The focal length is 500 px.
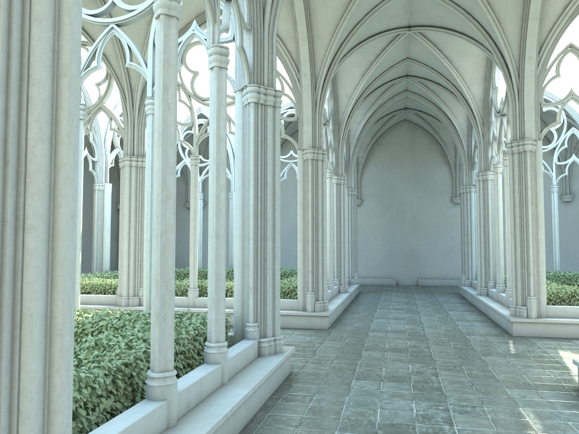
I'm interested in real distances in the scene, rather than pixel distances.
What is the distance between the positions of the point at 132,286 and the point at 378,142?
49.7ft

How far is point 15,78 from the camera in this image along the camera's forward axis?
2460mm

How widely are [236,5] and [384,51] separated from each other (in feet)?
29.3

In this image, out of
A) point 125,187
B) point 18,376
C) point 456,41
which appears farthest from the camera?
point 456,41

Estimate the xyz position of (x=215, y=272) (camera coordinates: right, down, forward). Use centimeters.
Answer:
(-80, 59, 540)

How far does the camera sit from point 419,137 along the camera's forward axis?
77.4ft

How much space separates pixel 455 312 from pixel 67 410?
12.9 meters

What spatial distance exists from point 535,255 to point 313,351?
17.1ft

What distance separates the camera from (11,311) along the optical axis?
7.93ft

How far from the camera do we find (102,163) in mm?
17889

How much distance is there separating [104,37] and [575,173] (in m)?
21.1

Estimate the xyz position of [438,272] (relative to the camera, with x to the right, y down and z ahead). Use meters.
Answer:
(6.86, 2.54, 23.07)

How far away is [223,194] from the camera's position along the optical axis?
217 inches

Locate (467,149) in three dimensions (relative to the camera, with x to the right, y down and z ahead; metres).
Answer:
(6.56, -2.49, 18.49)

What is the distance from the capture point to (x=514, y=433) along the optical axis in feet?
16.2

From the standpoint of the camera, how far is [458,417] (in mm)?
5394

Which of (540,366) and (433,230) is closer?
(540,366)

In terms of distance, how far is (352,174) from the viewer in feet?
63.9

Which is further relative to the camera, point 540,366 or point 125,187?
point 125,187

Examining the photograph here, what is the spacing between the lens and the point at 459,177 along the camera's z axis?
75.4ft

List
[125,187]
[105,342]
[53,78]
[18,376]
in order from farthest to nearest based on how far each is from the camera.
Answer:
[125,187] > [105,342] > [53,78] > [18,376]

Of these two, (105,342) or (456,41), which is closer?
(105,342)

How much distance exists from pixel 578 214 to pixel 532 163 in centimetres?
1380
